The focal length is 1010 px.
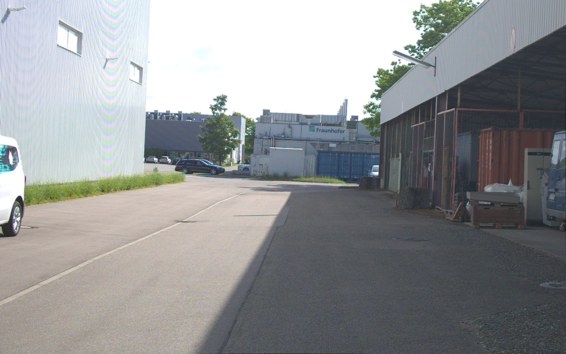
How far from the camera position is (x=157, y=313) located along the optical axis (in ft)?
33.2

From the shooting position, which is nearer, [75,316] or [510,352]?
[510,352]

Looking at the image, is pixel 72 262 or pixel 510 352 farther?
pixel 72 262

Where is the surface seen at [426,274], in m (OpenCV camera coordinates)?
(2.05, 1.40, 14.19)

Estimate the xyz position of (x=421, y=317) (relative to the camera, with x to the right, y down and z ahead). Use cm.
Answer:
(140, 143, 1007)

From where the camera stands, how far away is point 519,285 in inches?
514

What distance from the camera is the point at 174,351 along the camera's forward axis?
27.0 feet

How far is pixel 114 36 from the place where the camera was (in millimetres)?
48590

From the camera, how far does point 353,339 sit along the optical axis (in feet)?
28.9

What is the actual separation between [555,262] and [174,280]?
6337mm

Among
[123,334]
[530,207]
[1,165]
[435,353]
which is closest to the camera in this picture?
[435,353]

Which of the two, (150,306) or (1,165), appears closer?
(150,306)

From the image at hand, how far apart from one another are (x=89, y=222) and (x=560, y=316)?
14.4 meters

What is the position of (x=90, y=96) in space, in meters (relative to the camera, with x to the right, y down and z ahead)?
(-8.33, -3.35, 43.99)

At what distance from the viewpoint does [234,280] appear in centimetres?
1299

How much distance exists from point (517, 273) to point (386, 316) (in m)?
4.93

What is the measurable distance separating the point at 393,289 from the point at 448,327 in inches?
107

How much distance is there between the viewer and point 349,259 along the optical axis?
15889 mm

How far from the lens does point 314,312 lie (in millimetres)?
10316

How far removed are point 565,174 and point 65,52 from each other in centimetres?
2351

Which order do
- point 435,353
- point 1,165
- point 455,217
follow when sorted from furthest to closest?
point 455,217, point 1,165, point 435,353

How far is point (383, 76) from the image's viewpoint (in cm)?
7142

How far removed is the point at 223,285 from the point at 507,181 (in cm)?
1728
